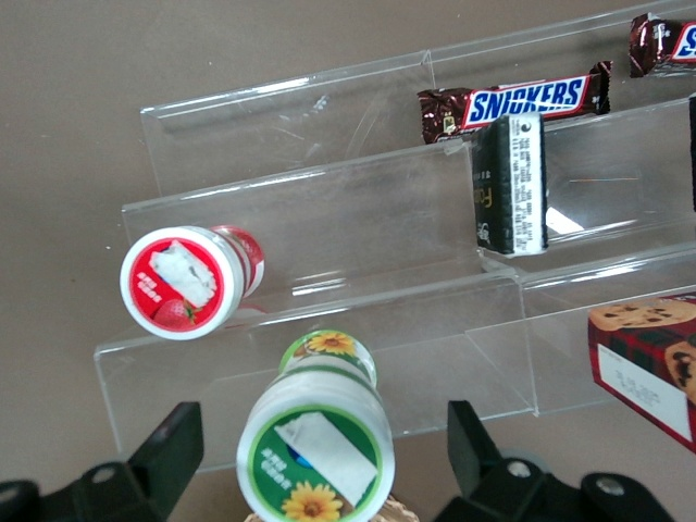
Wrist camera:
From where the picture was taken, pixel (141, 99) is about 35.2 cm away.
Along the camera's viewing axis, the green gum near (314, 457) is 14.0 cm out.
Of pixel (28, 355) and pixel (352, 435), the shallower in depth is pixel (352, 435).
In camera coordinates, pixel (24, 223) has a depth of 36.3 cm.
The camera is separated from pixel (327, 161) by 35.7 cm.
